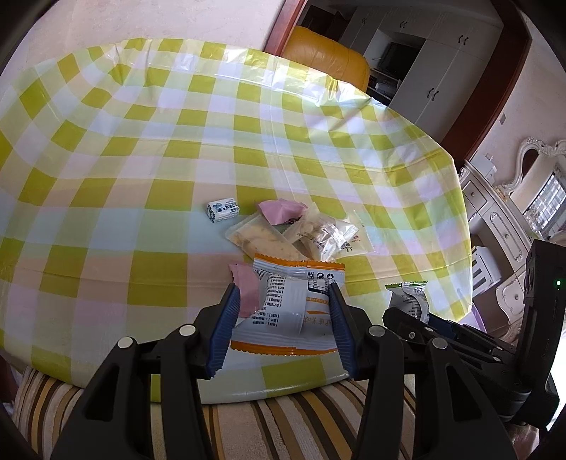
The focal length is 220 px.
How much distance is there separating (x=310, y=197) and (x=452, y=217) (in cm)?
32.0

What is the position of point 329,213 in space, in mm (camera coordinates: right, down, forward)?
(67, -32, 317)

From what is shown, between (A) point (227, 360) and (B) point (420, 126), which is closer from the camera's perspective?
(A) point (227, 360)

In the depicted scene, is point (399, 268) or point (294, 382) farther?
point (399, 268)

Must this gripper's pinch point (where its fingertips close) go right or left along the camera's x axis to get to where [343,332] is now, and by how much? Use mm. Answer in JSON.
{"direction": "right", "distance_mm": 25}

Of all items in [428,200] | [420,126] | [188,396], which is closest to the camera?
[188,396]

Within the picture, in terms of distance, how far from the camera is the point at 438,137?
141.2 centimetres

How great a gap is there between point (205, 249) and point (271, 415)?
0.165 metres

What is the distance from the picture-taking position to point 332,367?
17.6cm

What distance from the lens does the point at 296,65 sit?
445 mm

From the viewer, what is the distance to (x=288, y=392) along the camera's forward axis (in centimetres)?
15.1

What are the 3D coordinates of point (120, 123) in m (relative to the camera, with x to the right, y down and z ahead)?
(-0.299, -0.205, 0.274)

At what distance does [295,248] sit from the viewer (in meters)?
0.232

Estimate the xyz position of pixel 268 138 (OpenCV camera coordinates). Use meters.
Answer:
(-0.030, -0.190, 0.399)

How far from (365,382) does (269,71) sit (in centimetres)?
62.4

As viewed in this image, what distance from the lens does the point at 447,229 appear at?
1.204 ft

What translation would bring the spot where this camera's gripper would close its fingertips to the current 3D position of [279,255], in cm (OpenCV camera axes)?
(-0.4, -1.5, 8.7)

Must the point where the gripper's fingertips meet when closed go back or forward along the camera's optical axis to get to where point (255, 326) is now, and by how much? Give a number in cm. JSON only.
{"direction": "back", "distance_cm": 3.0}

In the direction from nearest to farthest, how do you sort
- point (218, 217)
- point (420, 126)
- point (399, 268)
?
point (218, 217) → point (399, 268) → point (420, 126)

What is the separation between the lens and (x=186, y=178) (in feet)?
0.864

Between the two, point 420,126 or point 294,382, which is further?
point 420,126

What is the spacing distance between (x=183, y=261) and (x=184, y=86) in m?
0.408

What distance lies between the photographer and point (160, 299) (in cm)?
16.2

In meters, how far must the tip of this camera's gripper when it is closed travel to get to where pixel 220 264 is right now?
0.098

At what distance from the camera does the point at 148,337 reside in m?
0.138

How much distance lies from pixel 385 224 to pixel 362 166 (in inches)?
6.18

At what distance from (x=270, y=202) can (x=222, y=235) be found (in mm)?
66
